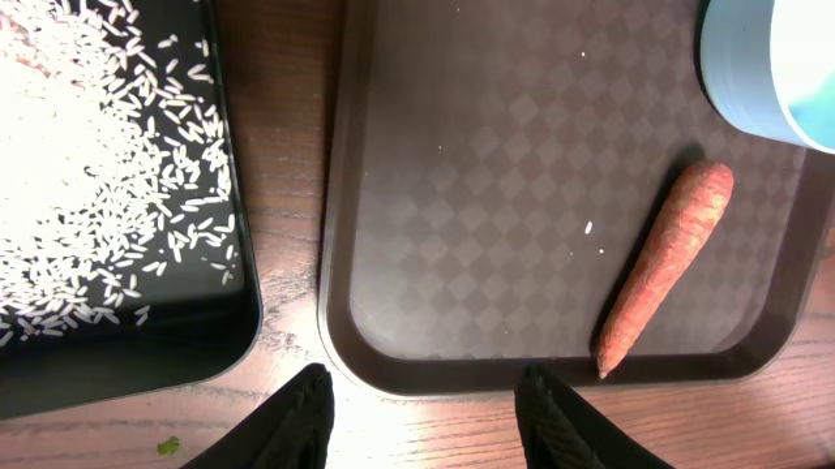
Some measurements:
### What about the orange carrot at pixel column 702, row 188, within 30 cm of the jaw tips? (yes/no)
Yes

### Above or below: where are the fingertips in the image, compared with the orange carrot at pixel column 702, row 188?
Below

